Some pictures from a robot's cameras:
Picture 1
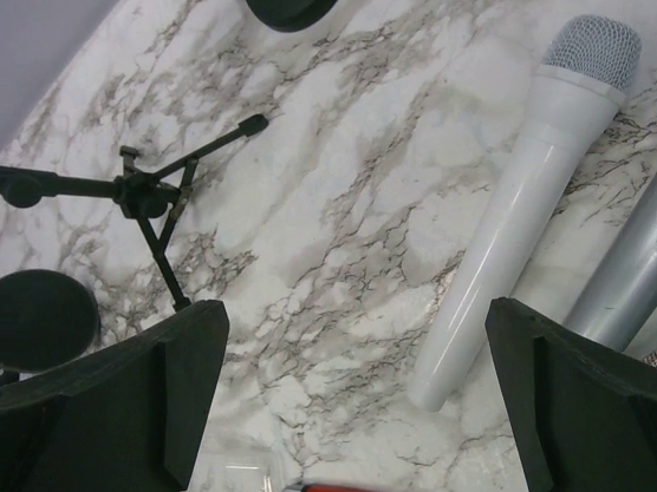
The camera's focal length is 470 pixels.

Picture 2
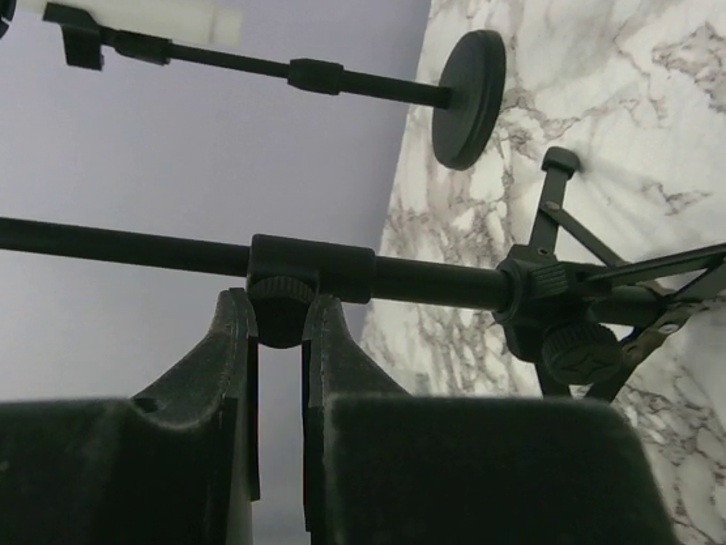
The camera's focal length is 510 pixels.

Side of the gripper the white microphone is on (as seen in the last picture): left
